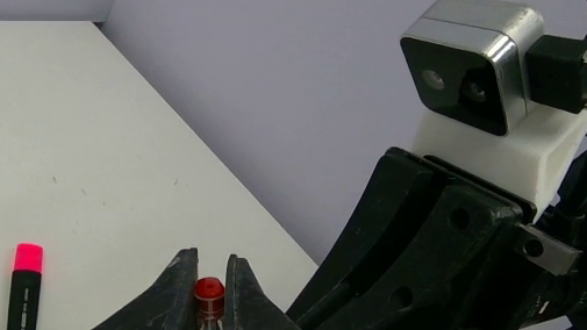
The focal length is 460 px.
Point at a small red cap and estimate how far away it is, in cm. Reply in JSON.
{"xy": [28, 257], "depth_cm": 45.1}
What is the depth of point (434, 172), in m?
0.173
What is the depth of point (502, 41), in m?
0.142
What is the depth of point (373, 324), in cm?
15.9
